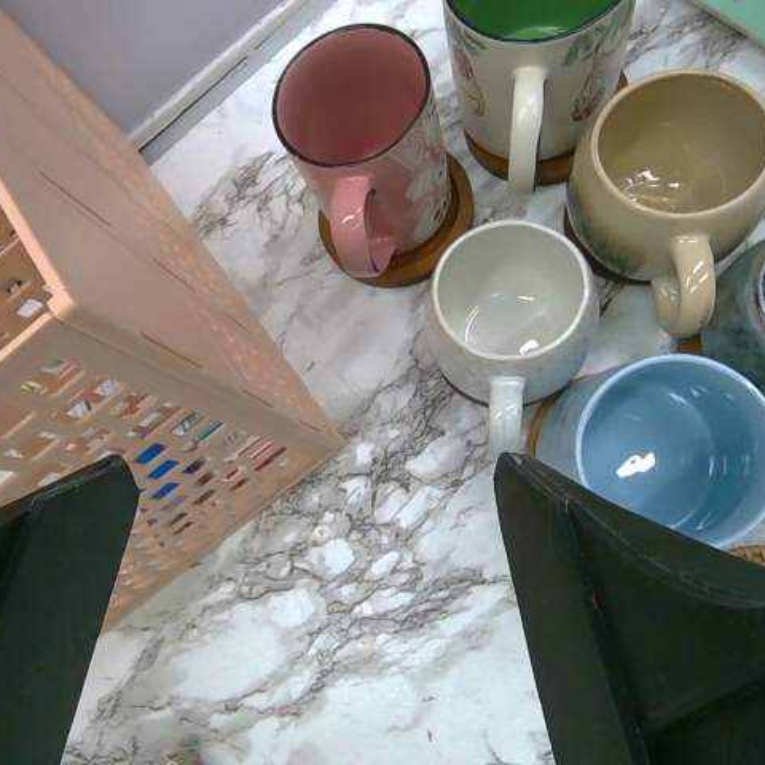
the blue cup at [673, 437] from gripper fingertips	28.4 cm
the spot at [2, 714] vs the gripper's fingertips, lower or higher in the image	lower
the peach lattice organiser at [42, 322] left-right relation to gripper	left
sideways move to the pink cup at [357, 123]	right: 1.8 cm
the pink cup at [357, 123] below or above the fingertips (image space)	above
